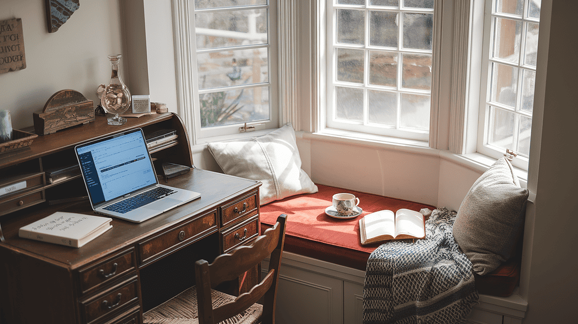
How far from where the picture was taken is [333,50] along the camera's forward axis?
332 cm

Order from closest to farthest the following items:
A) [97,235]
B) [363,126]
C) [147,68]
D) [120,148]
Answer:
[97,235] → [120,148] → [147,68] → [363,126]

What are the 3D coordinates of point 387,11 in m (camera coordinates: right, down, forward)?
(0.59, -0.90, 3.09)

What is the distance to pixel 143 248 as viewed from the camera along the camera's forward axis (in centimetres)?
199

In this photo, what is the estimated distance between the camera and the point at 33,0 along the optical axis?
2346mm

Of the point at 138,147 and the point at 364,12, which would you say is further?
the point at 364,12

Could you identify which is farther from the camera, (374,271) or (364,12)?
(364,12)

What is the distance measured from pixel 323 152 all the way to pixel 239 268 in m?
1.63

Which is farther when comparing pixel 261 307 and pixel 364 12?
pixel 364 12

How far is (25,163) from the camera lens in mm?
2148

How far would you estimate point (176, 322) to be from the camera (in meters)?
2.11

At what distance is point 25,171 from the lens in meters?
2.11

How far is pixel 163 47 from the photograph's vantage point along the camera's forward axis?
2879mm

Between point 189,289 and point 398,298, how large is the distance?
37.5 inches

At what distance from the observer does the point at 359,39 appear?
3238 mm

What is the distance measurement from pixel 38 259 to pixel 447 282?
1.67 metres

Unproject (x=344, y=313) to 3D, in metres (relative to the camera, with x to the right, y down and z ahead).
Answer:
(0.29, 0.79, 2.69)

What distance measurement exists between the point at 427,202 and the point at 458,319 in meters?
0.95

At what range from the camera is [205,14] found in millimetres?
3090

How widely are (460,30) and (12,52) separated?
2.21m

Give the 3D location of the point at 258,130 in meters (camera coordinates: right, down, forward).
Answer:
(-0.20, -0.21, 3.41)

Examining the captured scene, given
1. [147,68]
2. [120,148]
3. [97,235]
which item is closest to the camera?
[97,235]

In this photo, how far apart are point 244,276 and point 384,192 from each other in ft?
3.73
